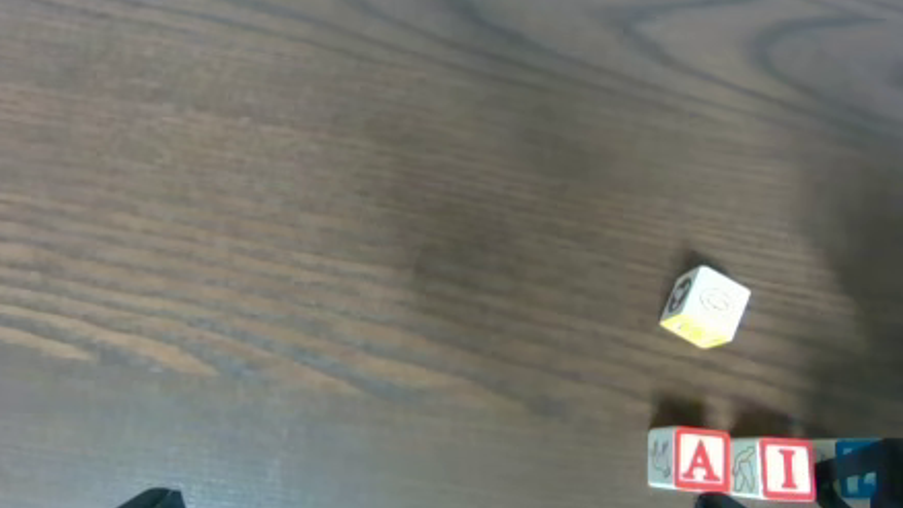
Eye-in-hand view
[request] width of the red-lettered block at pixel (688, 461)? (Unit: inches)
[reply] My estimate is 1.5 inches.
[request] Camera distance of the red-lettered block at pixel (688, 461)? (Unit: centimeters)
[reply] The red-lettered block at pixel (688, 461) sits about 32.5 centimeters away.
